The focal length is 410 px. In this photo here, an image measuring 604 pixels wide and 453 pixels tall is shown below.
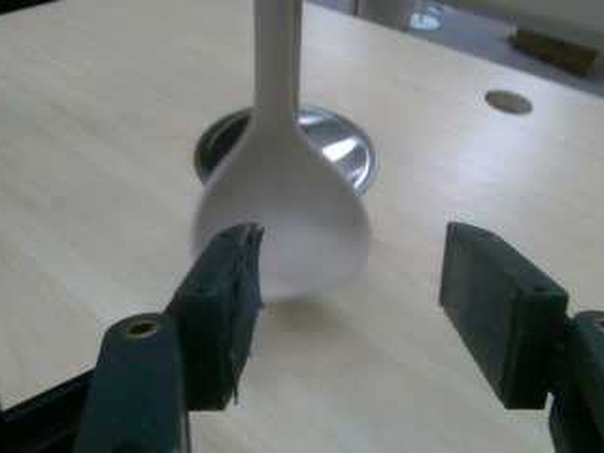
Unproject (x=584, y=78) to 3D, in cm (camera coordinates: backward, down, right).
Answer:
(-212.8, -79.1, 150.6)

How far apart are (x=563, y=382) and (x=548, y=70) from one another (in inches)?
99.88

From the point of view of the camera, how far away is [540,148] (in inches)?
14.46

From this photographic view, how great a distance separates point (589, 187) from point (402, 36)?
11.80 inches

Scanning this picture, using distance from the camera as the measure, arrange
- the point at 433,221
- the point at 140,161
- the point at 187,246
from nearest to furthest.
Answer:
the point at 187,246
the point at 433,221
the point at 140,161

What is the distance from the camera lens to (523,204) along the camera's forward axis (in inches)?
12.37

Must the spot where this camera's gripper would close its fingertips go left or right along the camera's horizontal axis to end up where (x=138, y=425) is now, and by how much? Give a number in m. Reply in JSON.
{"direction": "left", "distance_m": 0.032}

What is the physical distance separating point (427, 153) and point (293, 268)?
0.667 ft

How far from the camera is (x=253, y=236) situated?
98 millimetres

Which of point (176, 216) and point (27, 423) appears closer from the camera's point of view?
point (27, 423)

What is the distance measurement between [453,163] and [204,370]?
31.9 cm

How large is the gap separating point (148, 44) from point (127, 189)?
0.244 metres

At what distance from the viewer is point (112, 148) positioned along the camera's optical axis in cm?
33.8

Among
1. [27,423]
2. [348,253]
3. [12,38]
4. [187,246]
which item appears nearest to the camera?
[27,423]

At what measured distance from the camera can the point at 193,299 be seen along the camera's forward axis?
0.231ft

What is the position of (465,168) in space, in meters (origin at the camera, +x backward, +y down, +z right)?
(-0.341, -0.048, 0.138)

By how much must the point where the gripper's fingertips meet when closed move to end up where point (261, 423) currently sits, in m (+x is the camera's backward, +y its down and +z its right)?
(-0.088, 0.088, -0.032)

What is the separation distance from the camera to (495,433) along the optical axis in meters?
0.201

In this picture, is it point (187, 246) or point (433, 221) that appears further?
point (433, 221)

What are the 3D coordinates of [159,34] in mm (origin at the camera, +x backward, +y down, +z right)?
(-482, -224, -166)

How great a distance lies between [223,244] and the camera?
3.58 inches

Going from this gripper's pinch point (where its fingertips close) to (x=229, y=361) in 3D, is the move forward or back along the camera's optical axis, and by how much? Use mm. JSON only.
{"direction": "back", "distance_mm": 37}

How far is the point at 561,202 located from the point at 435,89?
180 millimetres

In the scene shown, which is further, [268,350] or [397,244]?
[397,244]

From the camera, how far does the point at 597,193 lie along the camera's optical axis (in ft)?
1.075

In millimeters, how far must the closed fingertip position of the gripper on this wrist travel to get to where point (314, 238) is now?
96

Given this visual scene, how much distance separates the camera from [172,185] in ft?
1.023
